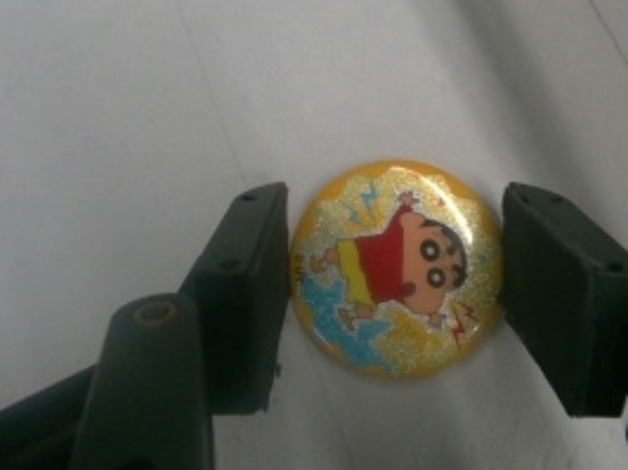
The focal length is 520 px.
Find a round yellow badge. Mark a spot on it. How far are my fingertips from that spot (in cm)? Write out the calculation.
Where the fingertips would meet: at (391, 225), depth: about 11.2 cm
Round yellow badge: at (395, 268), depth: about 8.6 cm
Ahead = object depth - fingertip depth = 8.6 - 11.2 = -2.6 cm
Right of the fingertips: about -0.1 cm
Down from the fingertips: about 0.6 cm
Distance = sqrt(ahead^2 + right^2 + down^2) = sqrt((-2.6)^2 + (-0.1)^2 + 0.6^2) = 2.7 cm
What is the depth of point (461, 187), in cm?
9.0
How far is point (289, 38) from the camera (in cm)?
12.1
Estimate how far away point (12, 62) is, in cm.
11.9
